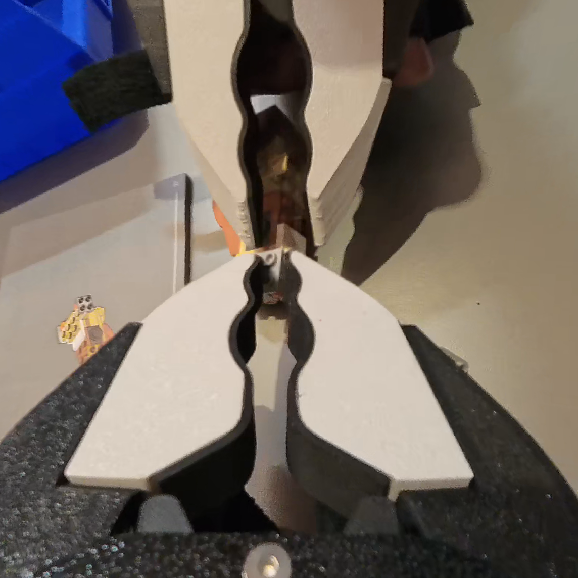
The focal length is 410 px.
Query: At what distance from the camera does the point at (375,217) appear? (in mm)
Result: ~180 millimeters
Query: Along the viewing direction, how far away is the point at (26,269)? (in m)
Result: ~0.234 meters
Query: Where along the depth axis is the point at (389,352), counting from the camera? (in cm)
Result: ~8.8 centimeters
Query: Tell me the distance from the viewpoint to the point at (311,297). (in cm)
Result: ~10.4 centimeters
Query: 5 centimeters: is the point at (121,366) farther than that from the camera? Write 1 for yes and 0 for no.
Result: 1
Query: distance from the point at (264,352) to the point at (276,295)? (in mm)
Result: ~37 millimeters
